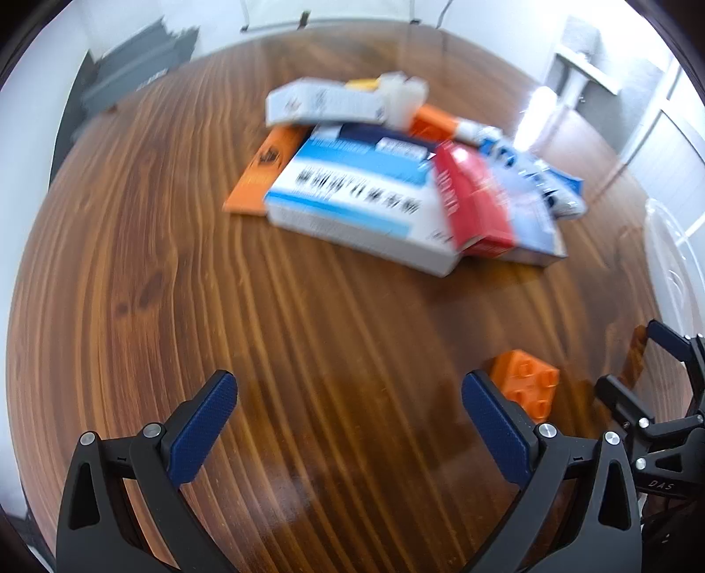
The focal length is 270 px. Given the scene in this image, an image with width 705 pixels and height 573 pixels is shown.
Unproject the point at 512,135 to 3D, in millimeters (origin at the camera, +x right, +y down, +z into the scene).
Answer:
(161, -156, 195)

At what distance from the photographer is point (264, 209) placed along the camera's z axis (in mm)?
150

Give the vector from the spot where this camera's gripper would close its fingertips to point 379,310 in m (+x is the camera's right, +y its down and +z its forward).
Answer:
(0.016, -0.027, 0.002)

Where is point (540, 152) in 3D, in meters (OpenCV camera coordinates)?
(0.188, -0.138, 0.187)

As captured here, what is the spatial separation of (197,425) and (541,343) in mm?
165

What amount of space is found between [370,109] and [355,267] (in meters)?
0.112

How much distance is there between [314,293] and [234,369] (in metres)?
0.056

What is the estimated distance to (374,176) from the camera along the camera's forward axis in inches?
5.46

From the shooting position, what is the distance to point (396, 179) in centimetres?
13.8

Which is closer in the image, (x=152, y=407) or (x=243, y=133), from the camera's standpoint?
(x=152, y=407)

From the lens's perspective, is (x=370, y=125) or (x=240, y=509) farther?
(x=370, y=125)

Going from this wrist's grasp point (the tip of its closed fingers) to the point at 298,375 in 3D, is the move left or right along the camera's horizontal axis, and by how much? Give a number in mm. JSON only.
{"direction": "left", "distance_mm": 23}

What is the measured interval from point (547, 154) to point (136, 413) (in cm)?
39.2

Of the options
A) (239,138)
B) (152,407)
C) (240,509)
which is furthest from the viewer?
(239,138)

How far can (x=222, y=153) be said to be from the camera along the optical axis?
0.189 m

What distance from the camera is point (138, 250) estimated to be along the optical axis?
0.155 m

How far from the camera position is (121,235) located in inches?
6.44

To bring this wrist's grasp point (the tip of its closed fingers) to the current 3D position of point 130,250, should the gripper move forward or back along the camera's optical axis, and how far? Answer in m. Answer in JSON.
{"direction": "forward", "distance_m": 0.026}

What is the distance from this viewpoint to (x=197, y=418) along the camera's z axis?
0.235 ft

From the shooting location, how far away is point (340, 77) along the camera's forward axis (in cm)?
24.2

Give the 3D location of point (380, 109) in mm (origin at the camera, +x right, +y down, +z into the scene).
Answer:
(23, -128, 155)

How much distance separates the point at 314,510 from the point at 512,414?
0.096m

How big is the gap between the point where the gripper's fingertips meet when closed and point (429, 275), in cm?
6.3

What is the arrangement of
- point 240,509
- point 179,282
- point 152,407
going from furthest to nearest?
point 179,282
point 152,407
point 240,509

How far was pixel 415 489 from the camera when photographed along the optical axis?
9.8 cm

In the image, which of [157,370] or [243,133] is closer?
[157,370]

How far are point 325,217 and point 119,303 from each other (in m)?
0.157
